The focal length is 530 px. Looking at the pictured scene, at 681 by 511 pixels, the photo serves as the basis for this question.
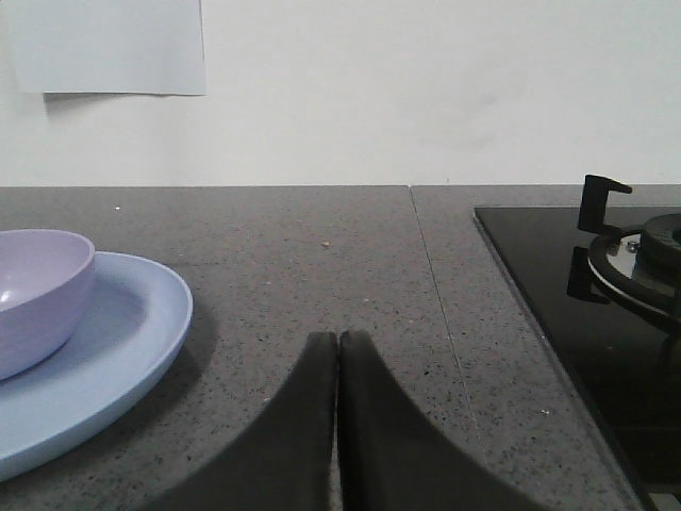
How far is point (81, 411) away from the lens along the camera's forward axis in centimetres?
26.8

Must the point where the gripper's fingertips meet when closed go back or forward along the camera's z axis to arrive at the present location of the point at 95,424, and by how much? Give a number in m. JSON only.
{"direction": "forward", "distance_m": 0.122}

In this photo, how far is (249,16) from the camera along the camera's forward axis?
53.9 cm

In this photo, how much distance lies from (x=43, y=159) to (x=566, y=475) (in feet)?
2.344

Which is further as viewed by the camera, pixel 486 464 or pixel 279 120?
pixel 279 120

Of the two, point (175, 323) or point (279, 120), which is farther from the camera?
point (279, 120)

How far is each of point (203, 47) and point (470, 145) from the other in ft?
0.996

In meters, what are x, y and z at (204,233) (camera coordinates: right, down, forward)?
(-0.141, -0.006, 0.541)

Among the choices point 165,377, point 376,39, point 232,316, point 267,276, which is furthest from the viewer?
point 376,39

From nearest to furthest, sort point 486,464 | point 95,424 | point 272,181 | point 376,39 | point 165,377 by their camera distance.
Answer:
point 95,424 < point 486,464 < point 165,377 < point 376,39 < point 272,181

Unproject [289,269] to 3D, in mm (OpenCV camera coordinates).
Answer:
(-45, 25, 449)

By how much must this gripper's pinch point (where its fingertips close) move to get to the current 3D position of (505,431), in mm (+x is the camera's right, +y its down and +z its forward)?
(81, 66, 149)

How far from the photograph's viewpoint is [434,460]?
71 mm

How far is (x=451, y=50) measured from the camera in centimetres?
54.0

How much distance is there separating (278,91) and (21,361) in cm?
38.8

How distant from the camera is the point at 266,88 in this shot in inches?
22.90

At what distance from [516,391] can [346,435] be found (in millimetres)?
231

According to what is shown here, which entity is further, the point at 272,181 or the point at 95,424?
the point at 272,181

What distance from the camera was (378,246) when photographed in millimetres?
498

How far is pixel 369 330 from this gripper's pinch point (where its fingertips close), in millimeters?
239

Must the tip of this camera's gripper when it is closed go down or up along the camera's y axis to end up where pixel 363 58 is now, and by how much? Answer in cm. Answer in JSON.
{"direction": "up", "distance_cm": 21.9}

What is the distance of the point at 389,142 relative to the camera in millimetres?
597

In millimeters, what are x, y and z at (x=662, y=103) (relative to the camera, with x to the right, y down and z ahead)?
(354, -152, 600)

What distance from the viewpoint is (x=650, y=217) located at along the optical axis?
540 mm

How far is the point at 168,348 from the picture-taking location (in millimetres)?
284

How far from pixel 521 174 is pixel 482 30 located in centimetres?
18.2

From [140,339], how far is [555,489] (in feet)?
0.790
